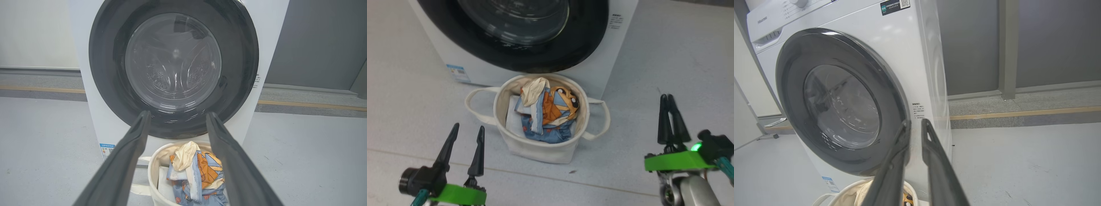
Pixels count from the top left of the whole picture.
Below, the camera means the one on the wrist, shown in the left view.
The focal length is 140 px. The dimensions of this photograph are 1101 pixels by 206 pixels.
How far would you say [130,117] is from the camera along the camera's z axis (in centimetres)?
51.3

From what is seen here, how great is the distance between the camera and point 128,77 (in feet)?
1.656

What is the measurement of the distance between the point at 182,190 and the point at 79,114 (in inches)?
42.86

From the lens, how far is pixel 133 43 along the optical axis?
45.3 centimetres

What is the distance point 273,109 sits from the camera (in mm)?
1357

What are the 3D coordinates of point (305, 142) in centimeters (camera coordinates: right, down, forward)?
(89.3, 24.0, 100.8)

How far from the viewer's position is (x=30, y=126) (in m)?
0.943

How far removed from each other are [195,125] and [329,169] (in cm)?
90.9

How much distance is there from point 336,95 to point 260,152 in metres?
1.635

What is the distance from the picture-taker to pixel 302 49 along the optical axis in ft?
4.912

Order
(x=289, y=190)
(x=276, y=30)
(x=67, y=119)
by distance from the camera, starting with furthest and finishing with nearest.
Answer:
(x=67, y=119), (x=289, y=190), (x=276, y=30)

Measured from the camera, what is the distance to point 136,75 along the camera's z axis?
1.660ft

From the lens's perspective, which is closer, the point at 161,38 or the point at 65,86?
the point at 161,38

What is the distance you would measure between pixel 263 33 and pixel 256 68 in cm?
11.0

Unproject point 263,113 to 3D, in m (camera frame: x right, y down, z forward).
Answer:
(0.771, 0.029, 1.357)

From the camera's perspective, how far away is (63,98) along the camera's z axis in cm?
132.9
